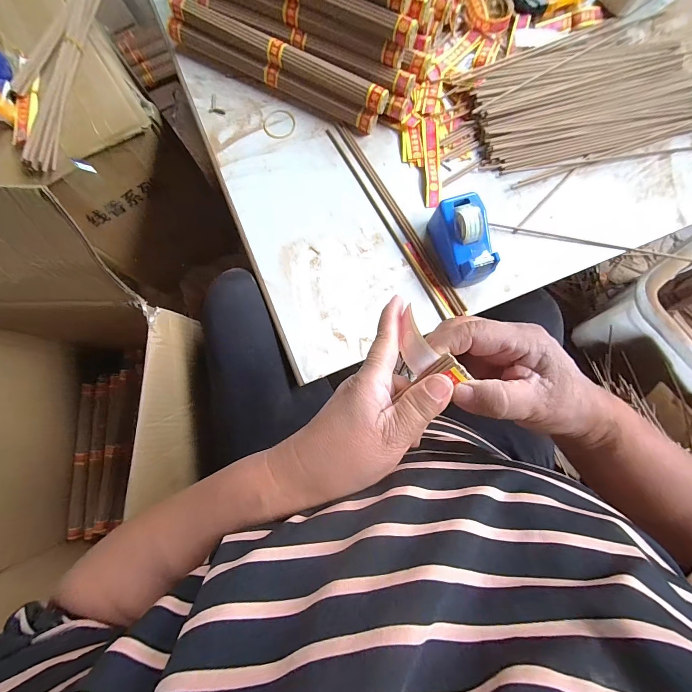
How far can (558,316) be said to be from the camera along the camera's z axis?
47.0 cm

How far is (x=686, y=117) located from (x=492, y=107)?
0.285m

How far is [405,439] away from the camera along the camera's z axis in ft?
0.603

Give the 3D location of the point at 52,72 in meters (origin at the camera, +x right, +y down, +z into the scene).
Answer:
(-0.443, -0.412, 0.485)

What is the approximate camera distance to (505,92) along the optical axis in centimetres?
43.8

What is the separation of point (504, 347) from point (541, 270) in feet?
0.934

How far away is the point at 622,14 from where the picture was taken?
0.479 m

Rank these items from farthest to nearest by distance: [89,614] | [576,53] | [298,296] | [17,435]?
[17,435], [576,53], [298,296], [89,614]

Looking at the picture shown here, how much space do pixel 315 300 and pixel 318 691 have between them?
0.349 meters

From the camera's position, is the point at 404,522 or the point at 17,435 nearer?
the point at 404,522

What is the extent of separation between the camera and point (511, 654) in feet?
0.405

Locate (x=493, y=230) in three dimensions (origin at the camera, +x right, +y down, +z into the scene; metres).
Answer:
(0.198, -0.155, 0.432)

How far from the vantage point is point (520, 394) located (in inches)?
7.16

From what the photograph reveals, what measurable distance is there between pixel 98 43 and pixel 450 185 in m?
0.619

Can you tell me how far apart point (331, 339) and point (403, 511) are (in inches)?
10.22

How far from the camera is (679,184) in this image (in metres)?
0.440

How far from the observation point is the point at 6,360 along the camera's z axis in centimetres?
56.4

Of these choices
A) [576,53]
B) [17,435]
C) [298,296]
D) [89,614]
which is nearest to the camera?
[89,614]

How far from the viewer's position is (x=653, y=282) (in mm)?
536

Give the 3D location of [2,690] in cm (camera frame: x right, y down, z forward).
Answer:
(-16.8, 16.8, 15.7)

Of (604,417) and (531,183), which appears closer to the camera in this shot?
(604,417)

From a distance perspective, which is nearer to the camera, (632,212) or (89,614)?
(89,614)

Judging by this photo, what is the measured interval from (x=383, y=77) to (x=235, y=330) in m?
0.383
